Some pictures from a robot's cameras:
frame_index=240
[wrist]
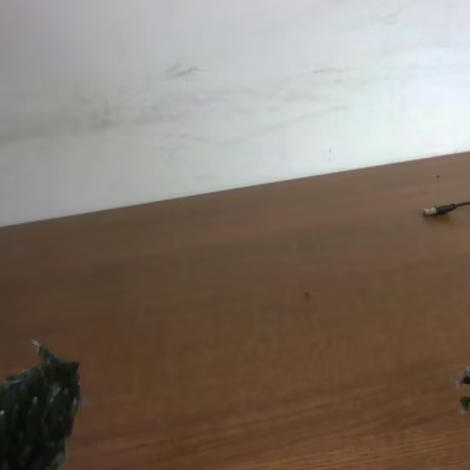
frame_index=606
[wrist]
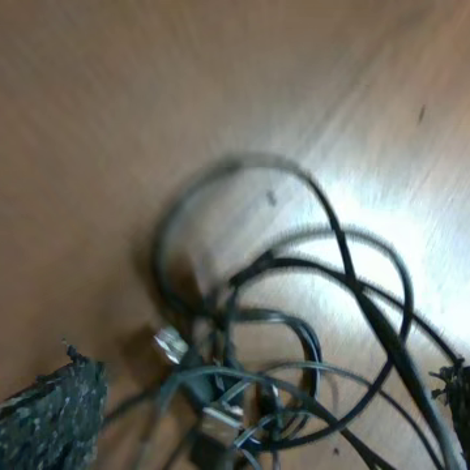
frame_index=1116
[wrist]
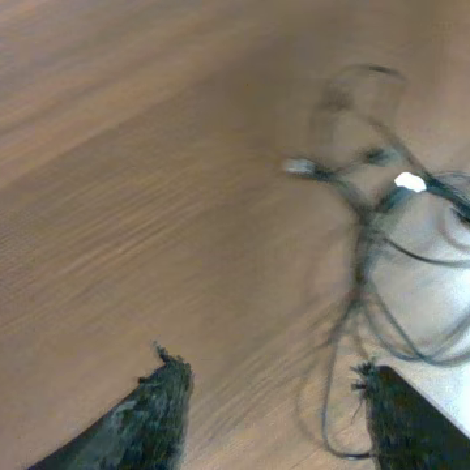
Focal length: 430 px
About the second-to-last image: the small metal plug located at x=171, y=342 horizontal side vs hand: Left
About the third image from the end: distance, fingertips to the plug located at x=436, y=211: 17 inches
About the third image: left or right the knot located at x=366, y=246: Right
